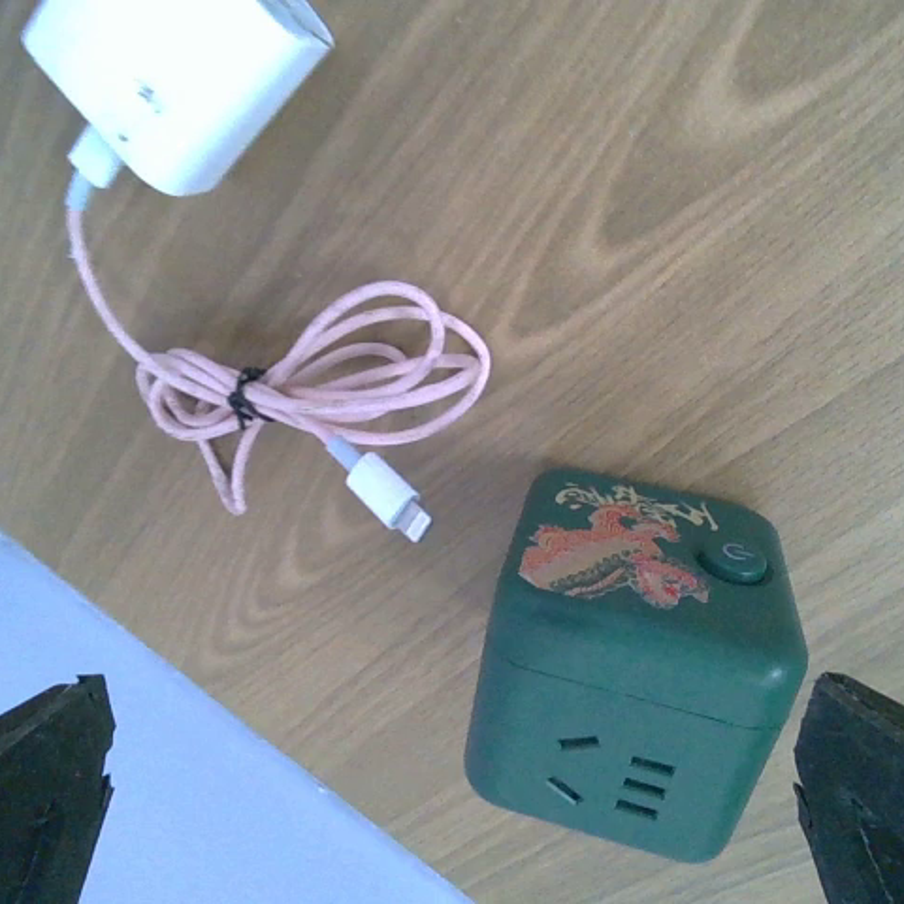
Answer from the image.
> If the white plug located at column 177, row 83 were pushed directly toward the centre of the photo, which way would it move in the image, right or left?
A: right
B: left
A
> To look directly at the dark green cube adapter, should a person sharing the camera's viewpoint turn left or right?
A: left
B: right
B
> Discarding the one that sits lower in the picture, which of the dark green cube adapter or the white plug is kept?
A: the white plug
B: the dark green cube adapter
A
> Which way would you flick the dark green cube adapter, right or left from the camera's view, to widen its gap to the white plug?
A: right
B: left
A
